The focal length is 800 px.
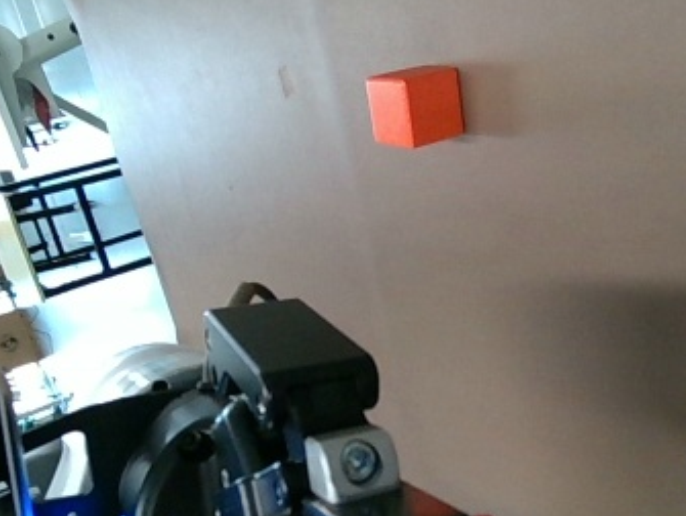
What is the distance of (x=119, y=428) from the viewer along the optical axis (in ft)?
0.914

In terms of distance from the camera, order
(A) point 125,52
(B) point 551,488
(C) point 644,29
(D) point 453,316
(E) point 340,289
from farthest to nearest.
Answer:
(A) point 125,52
(E) point 340,289
(D) point 453,316
(B) point 551,488
(C) point 644,29

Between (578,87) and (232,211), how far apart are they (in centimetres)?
64.5

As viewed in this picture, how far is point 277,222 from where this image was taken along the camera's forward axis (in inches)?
37.33

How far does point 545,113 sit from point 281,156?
0.415 meters

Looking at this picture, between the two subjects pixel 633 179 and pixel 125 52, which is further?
pixel 125 52

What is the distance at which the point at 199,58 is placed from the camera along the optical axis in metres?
0.990

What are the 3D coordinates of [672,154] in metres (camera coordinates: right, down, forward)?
(0.189, -0.060, 0.439)

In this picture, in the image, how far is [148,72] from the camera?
116.8 cm

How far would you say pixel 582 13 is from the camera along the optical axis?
467 millimetres

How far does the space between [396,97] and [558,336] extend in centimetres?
21.2

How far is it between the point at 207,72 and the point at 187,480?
0.791m

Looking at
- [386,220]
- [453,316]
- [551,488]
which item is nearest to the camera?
[551,488]

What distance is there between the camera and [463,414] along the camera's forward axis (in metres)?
0.725

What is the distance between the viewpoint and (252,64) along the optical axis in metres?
0.874

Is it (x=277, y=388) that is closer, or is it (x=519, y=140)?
(x=277, y=388)

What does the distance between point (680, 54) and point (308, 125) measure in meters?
0.448

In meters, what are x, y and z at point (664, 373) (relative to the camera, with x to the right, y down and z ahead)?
(0.210, 0.075, 0.494)

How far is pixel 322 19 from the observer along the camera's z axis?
0.722 metres

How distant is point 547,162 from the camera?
531 mm

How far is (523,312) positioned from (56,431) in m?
0.402

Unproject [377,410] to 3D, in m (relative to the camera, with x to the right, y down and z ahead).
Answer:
(0.040, 0.171, 0.881)

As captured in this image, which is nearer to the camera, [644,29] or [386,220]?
[644,29]
